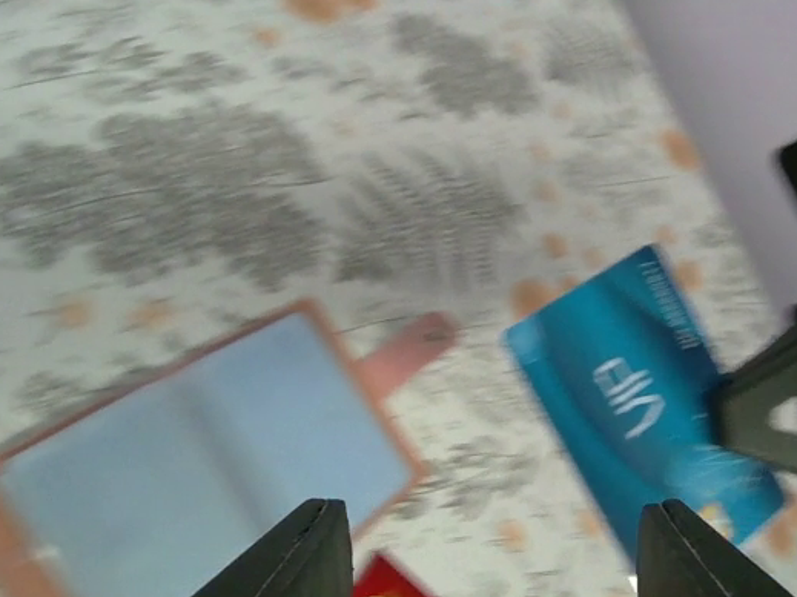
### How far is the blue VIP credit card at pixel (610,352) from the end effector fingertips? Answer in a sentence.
The distance separating the blue VIP credit card from the fingertips is 0.090 metres.

